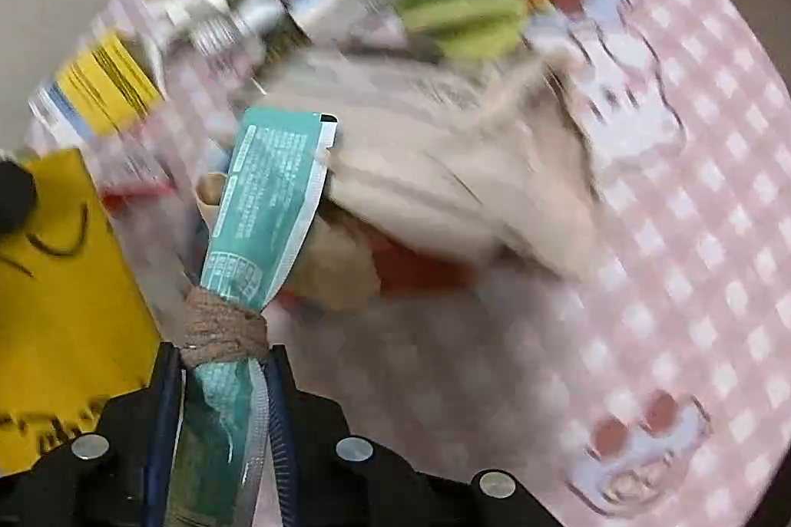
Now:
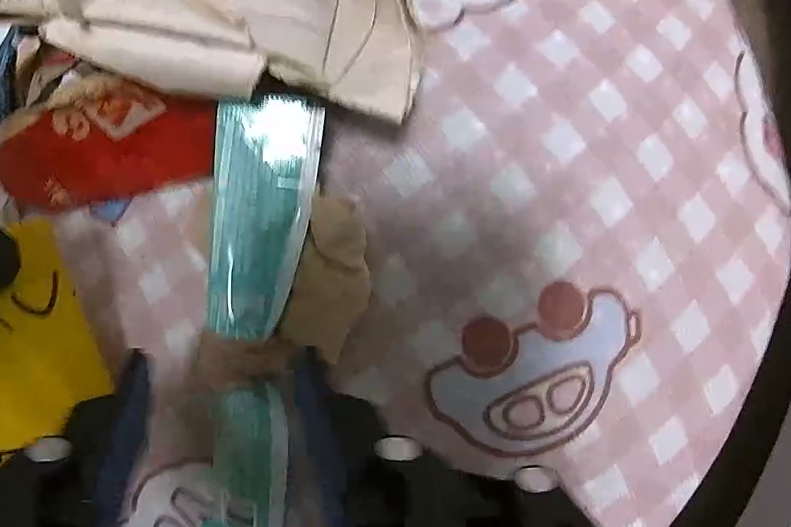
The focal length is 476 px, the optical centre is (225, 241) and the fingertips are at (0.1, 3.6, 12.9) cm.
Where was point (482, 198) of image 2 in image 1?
[618, 329]
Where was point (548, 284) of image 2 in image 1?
[654, 394]
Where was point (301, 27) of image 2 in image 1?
[518, 194]
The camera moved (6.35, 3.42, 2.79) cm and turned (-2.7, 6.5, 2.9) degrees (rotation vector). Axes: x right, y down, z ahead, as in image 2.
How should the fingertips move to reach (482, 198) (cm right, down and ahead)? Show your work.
In image 1: (618, 329)
Lens distortion: too large to triangulate
Depth ≈ 13.0 cm
Right of the camera ≈ 7.9 cm
Down from the camera ≈ -1.3 cm
Offset = (right, down, depth) - fingertips = (7.9, -1.3, 13.0) - (0.1, 3.6, 12.9) = (7.8, -4.9, 0.1) cm
Between the fingers? no
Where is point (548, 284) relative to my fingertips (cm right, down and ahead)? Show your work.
In image 1: (654, 394)
Lens distortion: too large to triangulate
Depth ≈ 11.6 cm
Right of the camera ≈ 9.5 cm
Down from the camera ≈ 1.3 cm
Offset = (right, down, depth) - fingertips = (9.5, 1.3, 11.6) - (0.1, 3.6, 12.9) = (9.4, -2.3, -1.3) cm
Between the fingers? no
